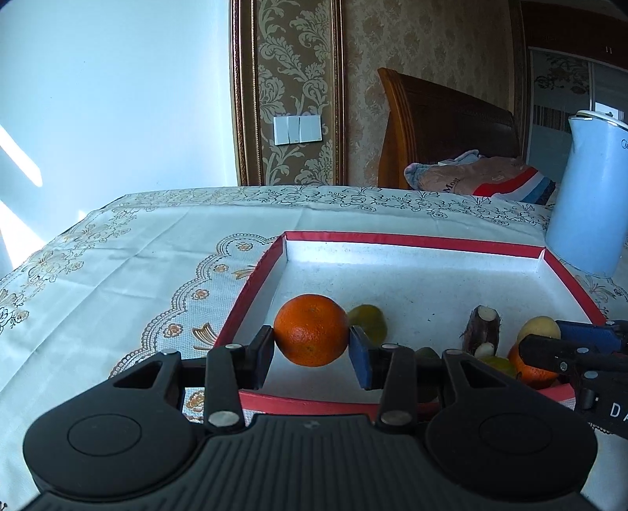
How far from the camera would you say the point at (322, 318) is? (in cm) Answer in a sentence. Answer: The distance from the camera to the point at (322, 318) is 14.7 cm.
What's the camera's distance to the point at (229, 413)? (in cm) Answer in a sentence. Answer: The depth of the point at (229, 413) is 6.0 cm.
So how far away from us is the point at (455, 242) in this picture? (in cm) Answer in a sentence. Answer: The range from the camera to the point at (455, 242) is 29.3 cm.
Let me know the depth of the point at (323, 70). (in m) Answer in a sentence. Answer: From where the picture was taken, the point at (323, 70) is about 0.839 m away.
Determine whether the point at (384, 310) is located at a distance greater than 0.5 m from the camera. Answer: No.
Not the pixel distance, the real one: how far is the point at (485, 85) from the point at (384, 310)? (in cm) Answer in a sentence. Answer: Going straight from the point at (485, 85) to the point at (384, 310) covers 221.4 cm.
